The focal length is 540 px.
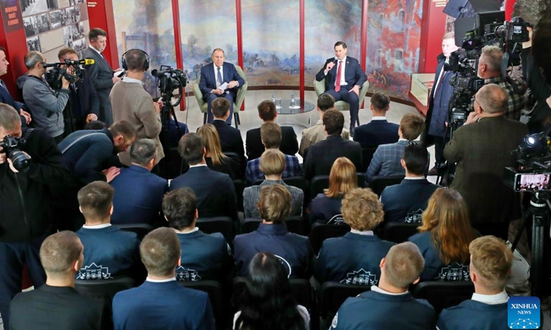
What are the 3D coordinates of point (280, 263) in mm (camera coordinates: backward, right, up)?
(-2234, 21, -411)

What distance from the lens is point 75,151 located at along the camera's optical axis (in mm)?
3938

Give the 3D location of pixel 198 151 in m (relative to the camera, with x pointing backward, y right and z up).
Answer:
(-3.87, -0.56, 0.10)

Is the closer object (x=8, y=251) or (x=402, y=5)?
(x=8, y=251)

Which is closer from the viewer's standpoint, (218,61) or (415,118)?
(415,118)

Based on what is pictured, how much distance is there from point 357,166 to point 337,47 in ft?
12.4

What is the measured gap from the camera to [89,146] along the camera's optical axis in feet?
12.9

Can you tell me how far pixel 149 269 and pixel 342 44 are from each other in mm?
6212

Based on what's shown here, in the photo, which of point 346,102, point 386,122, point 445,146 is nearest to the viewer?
point 445,146

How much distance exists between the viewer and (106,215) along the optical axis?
9.79ft

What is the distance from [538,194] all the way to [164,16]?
303 inches

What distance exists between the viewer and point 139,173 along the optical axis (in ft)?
12.2

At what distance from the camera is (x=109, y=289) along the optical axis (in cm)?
276

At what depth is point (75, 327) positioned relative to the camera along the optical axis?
2262mm

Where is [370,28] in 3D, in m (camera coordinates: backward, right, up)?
(-9.62, 1.71, 2.45)

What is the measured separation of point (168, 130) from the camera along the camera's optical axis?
572 cm

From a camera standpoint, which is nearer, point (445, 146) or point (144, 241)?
point (144, 241)

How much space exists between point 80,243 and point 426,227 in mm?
1852

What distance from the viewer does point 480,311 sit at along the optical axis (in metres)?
2.31

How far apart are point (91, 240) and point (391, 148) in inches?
96.8

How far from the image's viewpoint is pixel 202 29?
10016 millimetres

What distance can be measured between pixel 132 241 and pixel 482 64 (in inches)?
131

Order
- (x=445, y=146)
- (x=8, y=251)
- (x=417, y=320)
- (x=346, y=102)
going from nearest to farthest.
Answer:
1. (x=417, y=320)
2. (x=8, y=251)
3. (x=445, y=146)
4. (x=346, y=102)
